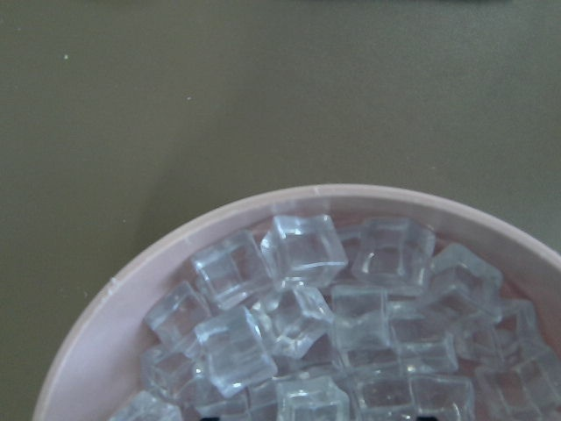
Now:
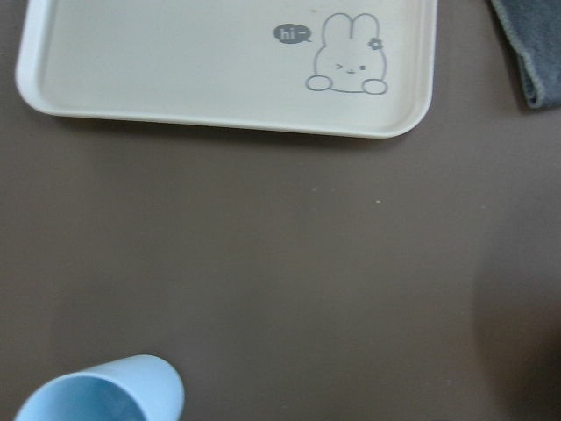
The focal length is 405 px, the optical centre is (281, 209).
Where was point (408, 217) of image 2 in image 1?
[94, 88]
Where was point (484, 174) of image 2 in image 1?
[201, 58]
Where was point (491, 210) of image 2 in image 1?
[195, 106]
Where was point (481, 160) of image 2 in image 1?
[204, 39]
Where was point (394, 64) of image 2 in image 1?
out of view
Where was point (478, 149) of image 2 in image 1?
[204, 24]
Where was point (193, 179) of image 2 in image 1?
out of view
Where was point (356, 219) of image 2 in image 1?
[33, 75]
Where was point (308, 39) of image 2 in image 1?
out of view
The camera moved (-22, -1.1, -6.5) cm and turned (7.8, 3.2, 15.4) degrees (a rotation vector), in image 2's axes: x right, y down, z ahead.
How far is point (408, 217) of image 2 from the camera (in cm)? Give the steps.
In image 1: (94, 88)
Lens distortion: small
Corrected for the turn = (94, 88) rotated by (-7.8, -3.2, -15.4) degrees = (52, 199)
Shift in x = 52 - 408 = -356 px
Pixels from centre = 52 - 281 = -229 px
Depth = (focal length × move right - pixels from centre × move ahead) / shift = (405 × (-22) - (-229) × (-6.5)) / (-356) = (-8910 - 1488.5) / (-356) = -10398.5 / (-356) = 29.2 cm
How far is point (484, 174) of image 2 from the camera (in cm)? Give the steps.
In image 1: (201, 58)
Lens distortion: small
Corrected for the turn = (201, 58) rotated by (-7.8, -3.2, -15.4) degrees = (151, 144)
Shift in x = 151 - 484 = -333 px
Pixels from centre = 151 - 281 = -130 px
Depth = (focal length × move right - pixels from centre × move ahead) / shift = (405 × (-22) - (-130) × (-6.5)) / (-333) = (-8910 - 845) / (-333) = -9755 / (-333) = 29.3 cm
